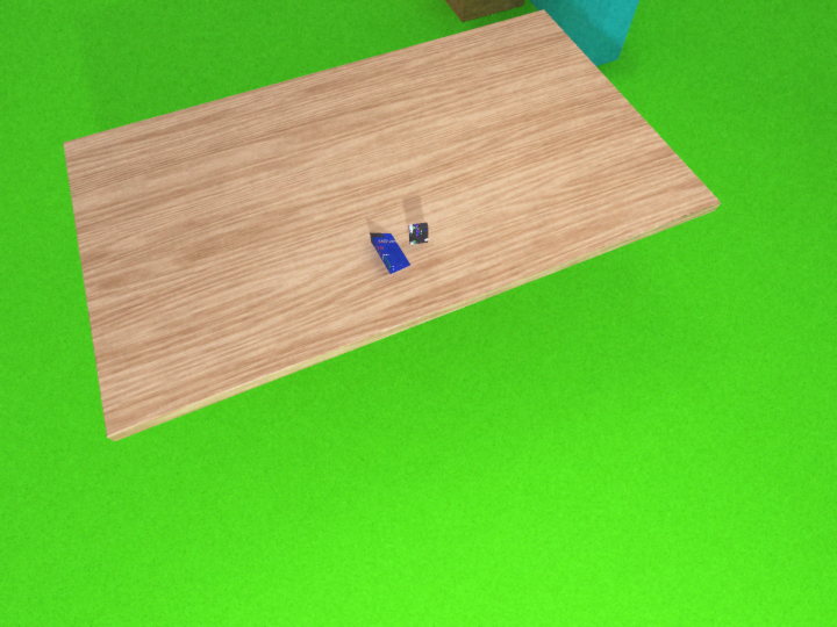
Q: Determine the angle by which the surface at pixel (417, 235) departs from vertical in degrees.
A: 0°
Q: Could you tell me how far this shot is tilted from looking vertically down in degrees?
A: 29°
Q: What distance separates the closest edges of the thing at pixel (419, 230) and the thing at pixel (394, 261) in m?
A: 0.021 m
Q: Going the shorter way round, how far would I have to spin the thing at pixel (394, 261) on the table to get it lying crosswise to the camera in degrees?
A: 62°
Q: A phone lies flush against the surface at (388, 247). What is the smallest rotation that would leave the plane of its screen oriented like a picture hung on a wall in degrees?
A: 58°
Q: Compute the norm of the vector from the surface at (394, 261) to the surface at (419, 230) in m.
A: 0.079 m
